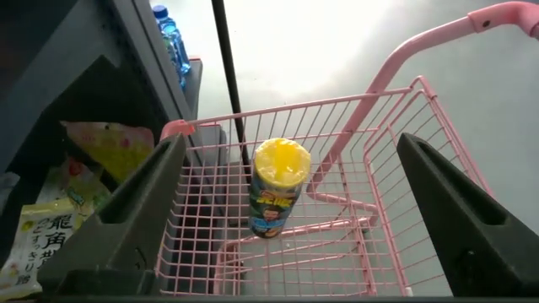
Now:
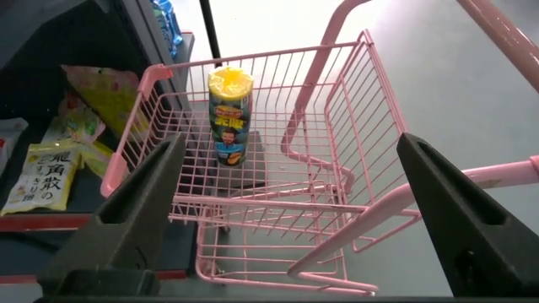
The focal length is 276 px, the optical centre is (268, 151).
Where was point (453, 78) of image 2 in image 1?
[464, 92]
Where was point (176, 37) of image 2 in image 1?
[184, 65]
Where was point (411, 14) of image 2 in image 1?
[415, 23]
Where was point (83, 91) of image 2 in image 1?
[87, 148]
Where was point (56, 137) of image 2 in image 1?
[53, 196]
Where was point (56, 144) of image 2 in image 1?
[55, 205]
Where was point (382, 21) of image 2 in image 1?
[386, 31]
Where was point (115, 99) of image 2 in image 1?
[125, 156]
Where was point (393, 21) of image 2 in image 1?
[397, 31]
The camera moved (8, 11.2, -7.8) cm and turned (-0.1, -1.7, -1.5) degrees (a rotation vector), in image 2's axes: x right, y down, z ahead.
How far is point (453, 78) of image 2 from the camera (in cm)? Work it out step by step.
Same point in image 1: (464, 92)
Lens distortion: small
Without the rotation = (464, 92) rotated by (0.1, 1.7, 1.5) degrees = (478, 96)
Disparity in x = 478 − 453 = 25 px
Pixels from centre = 478 − 268 = 210 px
Depth = (focal length × move right − pixels from centre × move ahead) / disparity = (276 × 8 − 210 × (-7.8)) / 25 = (2208 − (-1638)) / 25 = 3846 / 25 = 153.8 cm
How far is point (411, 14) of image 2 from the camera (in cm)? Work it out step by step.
Same point in image 1: (415, 23)
Lens distortion: small
Without the rotation = (415, 23) rotated by (0.1, 1.7, 1.5) degrees = (429, 24)
Disparity in x = 429 − 411 = 18 px
Pixels from centre = 429 − 268 = 161 px
Depth = (focal length × move right − pixels from centre × move ahead) / disparity = (276 × 8 − 161 × (-7.8)) / 18 = (2208 − (-1255.8)) / 18 = 3463.8 / 18 = 192.4 cm
